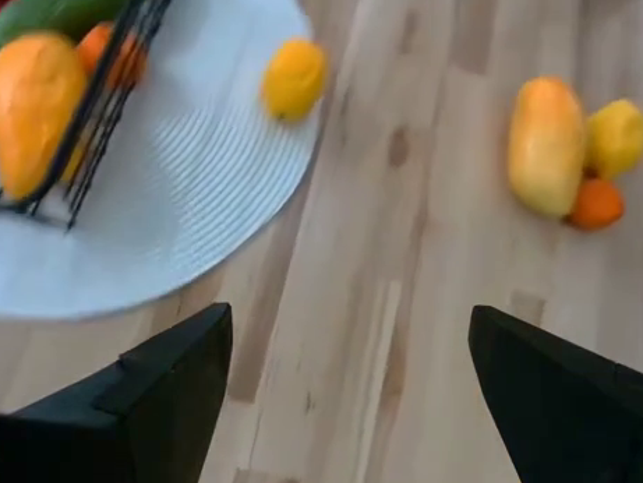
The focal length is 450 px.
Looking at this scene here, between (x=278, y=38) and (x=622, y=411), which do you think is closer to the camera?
(x=622, y=411)

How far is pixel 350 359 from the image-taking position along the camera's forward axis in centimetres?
33.0

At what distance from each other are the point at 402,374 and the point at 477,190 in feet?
0.550

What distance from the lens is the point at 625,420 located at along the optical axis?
6.1 cm

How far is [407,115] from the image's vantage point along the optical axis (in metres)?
0.390

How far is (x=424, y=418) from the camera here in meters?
0.330

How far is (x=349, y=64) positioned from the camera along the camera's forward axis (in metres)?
0.391

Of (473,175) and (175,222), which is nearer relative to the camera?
(175,222)

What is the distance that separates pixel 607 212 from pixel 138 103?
38.4cm

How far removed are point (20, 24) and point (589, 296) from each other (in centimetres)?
47.9

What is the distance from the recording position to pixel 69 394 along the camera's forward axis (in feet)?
0.207

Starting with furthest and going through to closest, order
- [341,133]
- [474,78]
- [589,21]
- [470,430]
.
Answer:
[589,21]
[474,78]
[341,133]
[470,430]

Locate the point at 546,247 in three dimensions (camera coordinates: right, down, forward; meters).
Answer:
(0.192, 0.005, 0.384)

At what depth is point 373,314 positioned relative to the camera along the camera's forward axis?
13.43 inches

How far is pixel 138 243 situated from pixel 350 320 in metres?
0.162

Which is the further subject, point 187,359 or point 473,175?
point 473,175

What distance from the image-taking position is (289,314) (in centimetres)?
32.9

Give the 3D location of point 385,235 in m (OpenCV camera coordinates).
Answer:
(0.051, -0.005, 0.359)

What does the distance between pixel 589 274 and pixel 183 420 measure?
40.1cm

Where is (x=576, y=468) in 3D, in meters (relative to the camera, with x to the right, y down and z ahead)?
(0.040, 0.036, 0.070)

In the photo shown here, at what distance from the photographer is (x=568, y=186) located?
1.168 ft

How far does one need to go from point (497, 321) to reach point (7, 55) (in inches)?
12.74

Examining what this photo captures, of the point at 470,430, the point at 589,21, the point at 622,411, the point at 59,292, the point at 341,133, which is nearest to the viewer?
the point at 622,411
